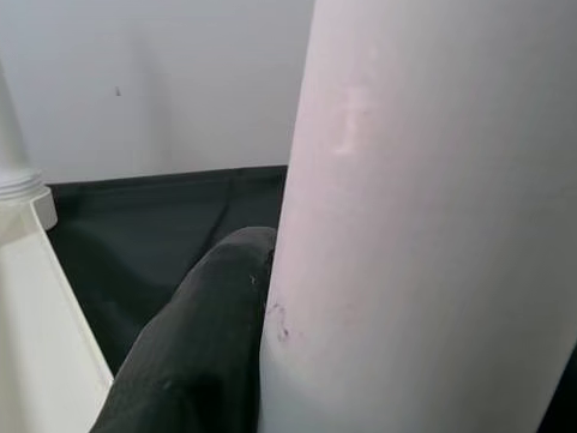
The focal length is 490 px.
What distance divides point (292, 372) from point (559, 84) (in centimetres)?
4.5

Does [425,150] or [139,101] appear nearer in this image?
[425,150]

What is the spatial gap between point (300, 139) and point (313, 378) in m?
0.029

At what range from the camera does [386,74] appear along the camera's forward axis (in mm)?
56

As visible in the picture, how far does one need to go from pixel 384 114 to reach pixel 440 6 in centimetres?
1.3

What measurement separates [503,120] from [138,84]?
0.652 m

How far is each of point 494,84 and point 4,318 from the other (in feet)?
1.434

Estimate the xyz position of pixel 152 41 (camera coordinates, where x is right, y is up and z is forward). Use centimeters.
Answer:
(-17.3, 22.6, 62.5)

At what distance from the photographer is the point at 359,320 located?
5.5 cm

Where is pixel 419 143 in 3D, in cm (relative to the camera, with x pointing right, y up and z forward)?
(1.6, 0.9, 5.6)

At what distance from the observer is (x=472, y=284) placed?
0.057 meters

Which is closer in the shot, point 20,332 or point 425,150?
point 425,150

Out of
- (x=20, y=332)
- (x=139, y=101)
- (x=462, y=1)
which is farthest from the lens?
(x=139, y=101)

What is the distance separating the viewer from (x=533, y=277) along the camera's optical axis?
58mm

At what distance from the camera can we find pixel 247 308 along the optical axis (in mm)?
64

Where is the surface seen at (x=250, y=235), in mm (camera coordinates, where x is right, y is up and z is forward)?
(-6, -3, 79)

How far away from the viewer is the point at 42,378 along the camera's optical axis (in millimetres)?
345

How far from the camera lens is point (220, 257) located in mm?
72

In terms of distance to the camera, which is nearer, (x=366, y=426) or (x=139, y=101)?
(x=366, y=426)

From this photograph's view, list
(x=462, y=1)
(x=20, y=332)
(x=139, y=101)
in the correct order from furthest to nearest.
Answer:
(x=139, y=101) → (x=20, y=332) → (x=462, y=1)

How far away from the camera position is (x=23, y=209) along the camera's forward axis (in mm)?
481

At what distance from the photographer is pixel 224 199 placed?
63.0cm

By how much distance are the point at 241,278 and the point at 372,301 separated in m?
0.021
